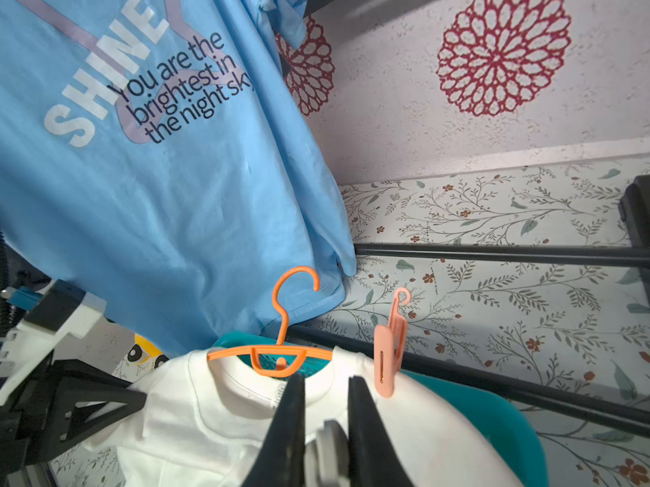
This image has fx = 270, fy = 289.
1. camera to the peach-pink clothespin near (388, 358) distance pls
Approximately 0.194 meters.
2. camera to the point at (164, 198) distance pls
Approximately 0.309 meters.
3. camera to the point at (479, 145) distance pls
Approximately 0.506 meters.
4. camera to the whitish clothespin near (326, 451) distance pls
Approximately 0.063 meters.
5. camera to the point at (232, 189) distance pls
Approximately 0.354 meters.
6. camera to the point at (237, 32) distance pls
Approximately 0.286 meters.
